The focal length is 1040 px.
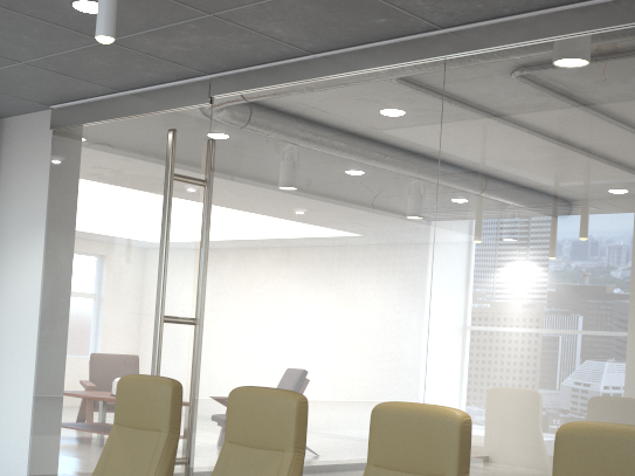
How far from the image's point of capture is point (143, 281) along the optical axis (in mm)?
7816

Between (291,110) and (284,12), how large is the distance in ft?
3.41

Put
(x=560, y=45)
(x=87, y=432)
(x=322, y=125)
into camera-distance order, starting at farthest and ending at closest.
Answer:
(x=87, y=432), (x=322, y=125), (x=560, y=45)

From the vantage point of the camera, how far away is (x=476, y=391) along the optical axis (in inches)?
228

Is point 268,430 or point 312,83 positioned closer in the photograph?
point 268,430

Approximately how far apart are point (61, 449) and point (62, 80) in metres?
2.94

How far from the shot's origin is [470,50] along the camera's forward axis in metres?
6.08

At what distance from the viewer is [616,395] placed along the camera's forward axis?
207 inches

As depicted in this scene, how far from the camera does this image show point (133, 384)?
4.99 meters

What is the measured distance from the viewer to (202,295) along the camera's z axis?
24.1 ft

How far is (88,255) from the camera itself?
8.31m

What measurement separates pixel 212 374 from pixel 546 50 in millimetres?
3126

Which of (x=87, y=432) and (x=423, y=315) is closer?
(x=423, y=315)

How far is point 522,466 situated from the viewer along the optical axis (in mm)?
5538

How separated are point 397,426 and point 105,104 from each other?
5.16 m

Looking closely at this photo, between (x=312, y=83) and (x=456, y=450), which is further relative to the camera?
(x=312, y=83)

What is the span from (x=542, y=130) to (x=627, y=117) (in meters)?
0.48

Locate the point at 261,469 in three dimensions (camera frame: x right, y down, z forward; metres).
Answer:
(-0.24, 0.98, 4.34)

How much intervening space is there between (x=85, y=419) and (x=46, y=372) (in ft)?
2.23

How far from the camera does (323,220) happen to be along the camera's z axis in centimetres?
669

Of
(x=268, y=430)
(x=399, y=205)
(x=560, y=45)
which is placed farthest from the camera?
(x=399, y=205)

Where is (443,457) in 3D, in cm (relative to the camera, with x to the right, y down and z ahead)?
(46, 81, 378)

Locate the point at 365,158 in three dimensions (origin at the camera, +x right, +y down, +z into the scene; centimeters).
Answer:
(30, -49, 653)
